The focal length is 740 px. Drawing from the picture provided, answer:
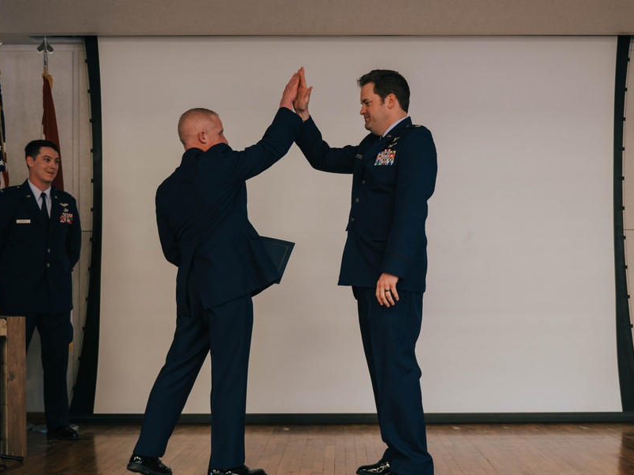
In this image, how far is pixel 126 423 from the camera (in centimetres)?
466

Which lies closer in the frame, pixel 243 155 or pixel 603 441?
pixel 243 155

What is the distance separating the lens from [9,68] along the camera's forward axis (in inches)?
192

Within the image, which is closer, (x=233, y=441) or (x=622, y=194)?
(x=233, y=441)

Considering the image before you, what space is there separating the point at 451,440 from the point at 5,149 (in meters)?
3.33

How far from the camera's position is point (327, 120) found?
4.80 m

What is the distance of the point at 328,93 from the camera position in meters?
4.81

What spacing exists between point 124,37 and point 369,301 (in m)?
2.76

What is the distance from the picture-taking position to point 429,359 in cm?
475

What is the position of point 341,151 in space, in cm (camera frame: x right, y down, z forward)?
(12, -41, 351)

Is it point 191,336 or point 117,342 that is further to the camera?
point 117,342

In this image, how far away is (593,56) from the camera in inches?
192

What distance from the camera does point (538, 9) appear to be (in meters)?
4.32

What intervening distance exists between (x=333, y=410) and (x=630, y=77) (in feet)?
9.56

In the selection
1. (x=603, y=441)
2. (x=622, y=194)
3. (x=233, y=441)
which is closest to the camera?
(x=233, y=441)

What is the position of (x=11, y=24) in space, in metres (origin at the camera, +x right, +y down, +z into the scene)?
(-1.86, -1.30, 4.48)

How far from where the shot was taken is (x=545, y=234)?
15.8 feet

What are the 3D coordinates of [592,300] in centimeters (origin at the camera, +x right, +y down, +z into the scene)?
(177, 40, 480)

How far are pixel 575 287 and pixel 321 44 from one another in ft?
7.45

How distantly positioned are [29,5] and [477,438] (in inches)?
139

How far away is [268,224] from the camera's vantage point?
4783 mm

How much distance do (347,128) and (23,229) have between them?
2.07 m

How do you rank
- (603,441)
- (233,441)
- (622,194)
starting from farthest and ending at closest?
(622,194), (603,441), (233,441)
